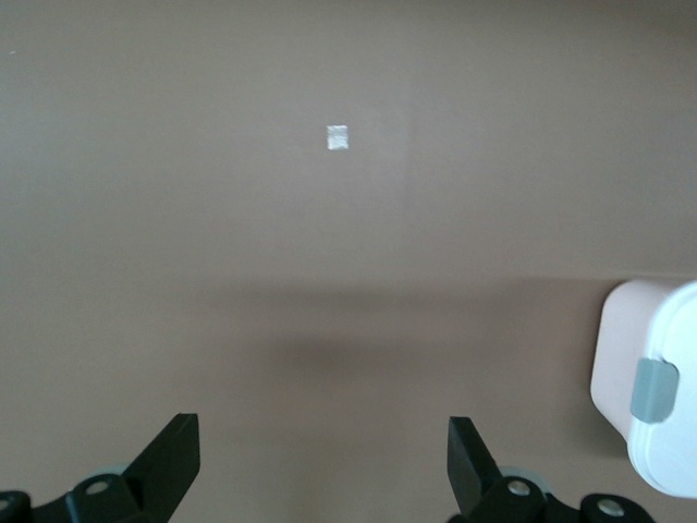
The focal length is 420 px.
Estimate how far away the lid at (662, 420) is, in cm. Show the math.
True size ≈ 20.4 cm
Opposite edges: (662, 303), (662, 491)
Apparent size = 491 - 303 = 188 px
Depth = focal length · true size / apparent size = 420 · 20.4 / 188 = 45.6 cm
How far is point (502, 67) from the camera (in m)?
0.523
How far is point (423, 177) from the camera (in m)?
0.544
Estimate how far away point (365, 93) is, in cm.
52.9
